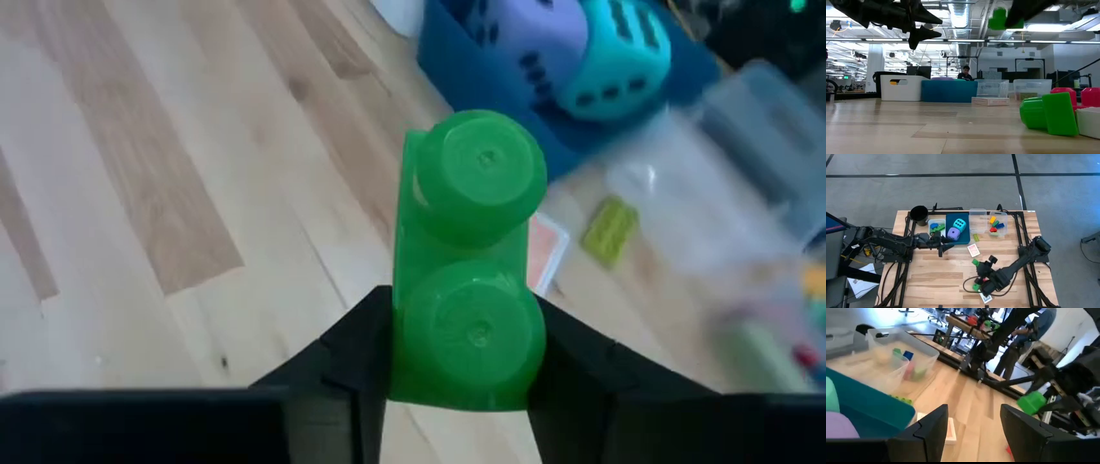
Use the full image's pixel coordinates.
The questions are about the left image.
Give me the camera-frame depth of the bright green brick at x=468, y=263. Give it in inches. 3.2 in.
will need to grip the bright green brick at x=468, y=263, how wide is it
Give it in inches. 1.1 in.
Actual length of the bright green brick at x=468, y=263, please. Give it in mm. 58 mm.
